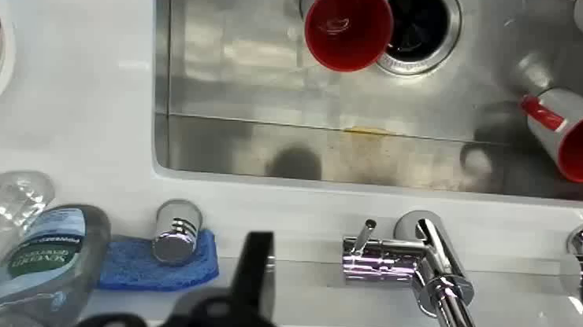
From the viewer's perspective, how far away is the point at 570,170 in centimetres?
66.2

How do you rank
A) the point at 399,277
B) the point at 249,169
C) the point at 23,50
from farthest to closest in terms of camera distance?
the point at 249,169
the point at 399,277
the point at 23,50

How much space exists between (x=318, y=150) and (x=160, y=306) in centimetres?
26.1

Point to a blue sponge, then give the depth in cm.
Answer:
(157, 267), 54.7 cm

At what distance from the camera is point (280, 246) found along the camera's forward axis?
24.11 inches

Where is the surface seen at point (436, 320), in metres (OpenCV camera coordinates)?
(0.144, 0.155, 0.559)

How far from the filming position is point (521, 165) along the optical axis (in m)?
0.72

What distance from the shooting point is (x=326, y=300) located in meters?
0.57

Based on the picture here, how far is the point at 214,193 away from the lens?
57.9 cm

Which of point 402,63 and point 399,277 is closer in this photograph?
point 399,277

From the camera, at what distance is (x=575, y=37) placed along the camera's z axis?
2.339 feet

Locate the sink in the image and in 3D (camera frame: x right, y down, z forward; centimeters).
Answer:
(251, 154), at (-4.4, -1.0, 64.9)

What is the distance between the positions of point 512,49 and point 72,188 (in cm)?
53.6

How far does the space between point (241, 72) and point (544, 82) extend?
0.39 m

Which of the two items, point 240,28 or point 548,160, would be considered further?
point 548,160

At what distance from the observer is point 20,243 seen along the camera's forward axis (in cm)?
52.2

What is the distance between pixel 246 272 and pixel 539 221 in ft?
1.87

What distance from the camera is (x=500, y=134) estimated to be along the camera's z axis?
0.77 metres

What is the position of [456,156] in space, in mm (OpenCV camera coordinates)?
(207, -9, 718)
